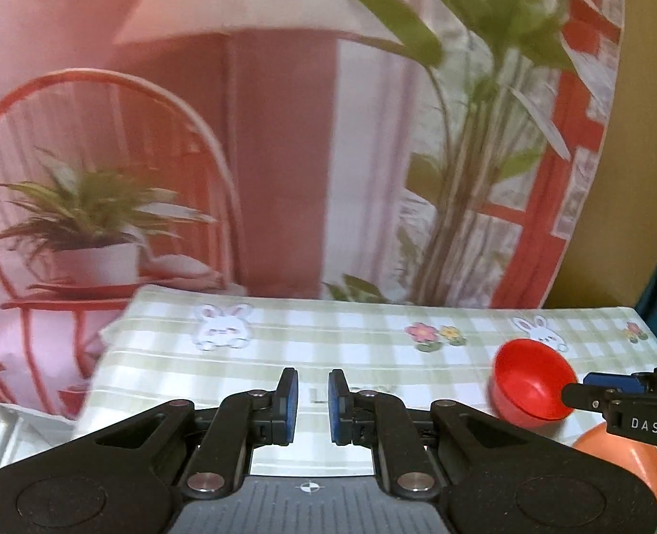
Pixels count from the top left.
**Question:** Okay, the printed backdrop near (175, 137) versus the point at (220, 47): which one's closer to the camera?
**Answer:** The point at (220, 47)

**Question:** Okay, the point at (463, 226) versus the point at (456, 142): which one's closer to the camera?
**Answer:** The point at (456, 142)

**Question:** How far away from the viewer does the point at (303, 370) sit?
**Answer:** 366 millimetres

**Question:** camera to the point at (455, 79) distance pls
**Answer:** 330 millimetres

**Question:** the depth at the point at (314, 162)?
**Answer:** 385 millimetres

